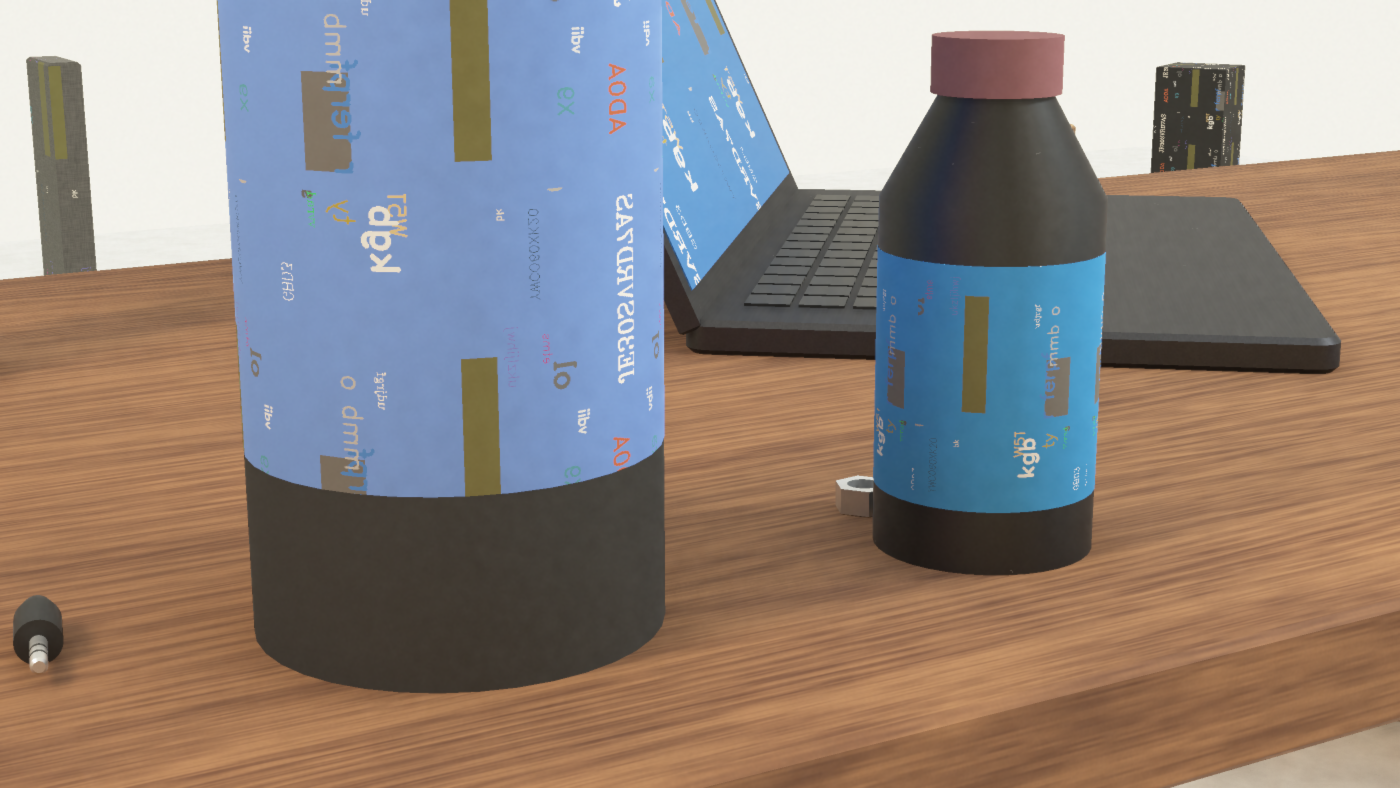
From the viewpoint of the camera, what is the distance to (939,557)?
0.460 metres

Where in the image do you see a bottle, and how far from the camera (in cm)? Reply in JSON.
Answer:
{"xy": [989, 319], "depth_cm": 44.4}

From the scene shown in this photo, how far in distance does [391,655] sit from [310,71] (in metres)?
0.113

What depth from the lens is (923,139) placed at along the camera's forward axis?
17.83 inches

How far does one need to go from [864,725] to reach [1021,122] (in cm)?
14.6

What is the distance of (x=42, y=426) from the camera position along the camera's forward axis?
0.589 metres

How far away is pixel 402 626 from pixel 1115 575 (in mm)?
168

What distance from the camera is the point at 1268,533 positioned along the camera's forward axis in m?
0.488

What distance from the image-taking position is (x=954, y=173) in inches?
17.45

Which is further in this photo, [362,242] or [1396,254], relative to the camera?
[1396,254]

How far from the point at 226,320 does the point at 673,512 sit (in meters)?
0.290

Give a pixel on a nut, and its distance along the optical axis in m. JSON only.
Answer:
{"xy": [855, 496], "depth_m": 0.500}

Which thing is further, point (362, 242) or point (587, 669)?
point (587, 669)

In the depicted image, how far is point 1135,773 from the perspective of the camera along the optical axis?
40.9 cm

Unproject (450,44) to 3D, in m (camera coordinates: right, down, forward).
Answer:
(-0.045, -0.063, 0.361)

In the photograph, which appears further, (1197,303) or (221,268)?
(221,268)

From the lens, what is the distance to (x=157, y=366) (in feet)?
2.176

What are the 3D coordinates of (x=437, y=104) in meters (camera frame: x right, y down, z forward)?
(-0.048, -0.053, 0.363)

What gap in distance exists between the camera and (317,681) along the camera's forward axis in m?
0.397
